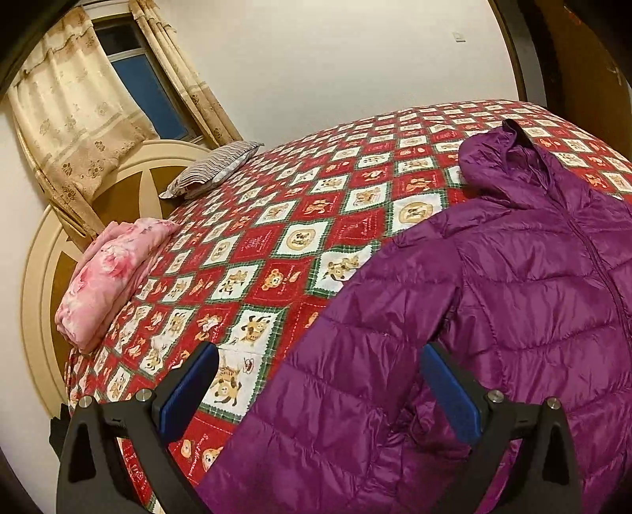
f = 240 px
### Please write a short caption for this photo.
A purple quilted jacket lies on a brightly patterned bed in front of two blue-padded grippers.

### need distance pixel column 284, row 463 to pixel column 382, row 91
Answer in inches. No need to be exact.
82

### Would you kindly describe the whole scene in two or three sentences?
A bed with a curved headboard is covered by a red, white and green checked bedspread printed with cartoon animals, and a purple quilted jacket is spread out on it. A striped pillow and a folded pink item lie near the headboard, with a curtained window behind. Two dark gripper jaws with blue pads reach in from the bottom of the view.

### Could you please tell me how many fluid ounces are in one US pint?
16 US fluid ounces

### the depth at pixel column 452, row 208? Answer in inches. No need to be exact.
10

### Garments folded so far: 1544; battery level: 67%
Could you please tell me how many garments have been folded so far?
So far, 1544 garments have been folded.

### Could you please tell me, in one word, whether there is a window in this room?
Yes

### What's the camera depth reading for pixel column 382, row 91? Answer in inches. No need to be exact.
57

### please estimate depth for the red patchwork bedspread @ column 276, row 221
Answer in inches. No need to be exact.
18

